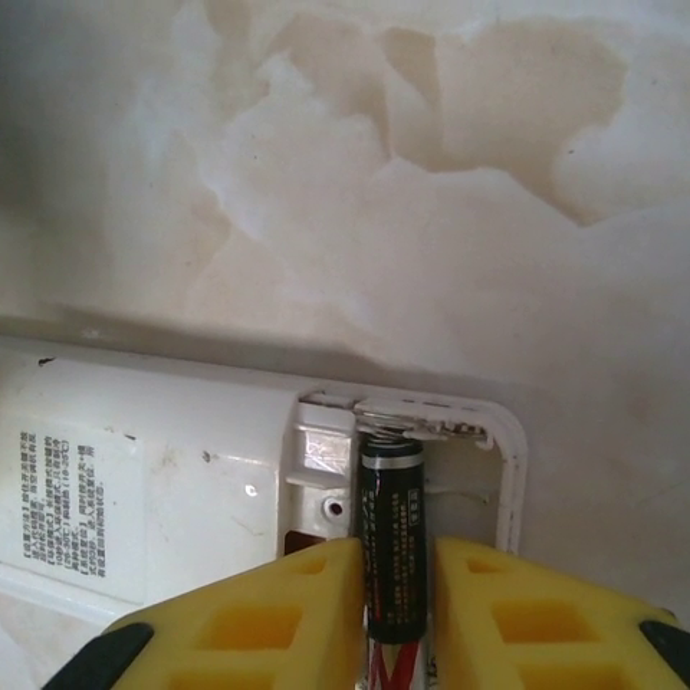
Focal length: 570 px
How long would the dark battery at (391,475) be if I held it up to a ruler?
close to 3.3cm

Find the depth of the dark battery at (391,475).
The depth is 8.7cm.

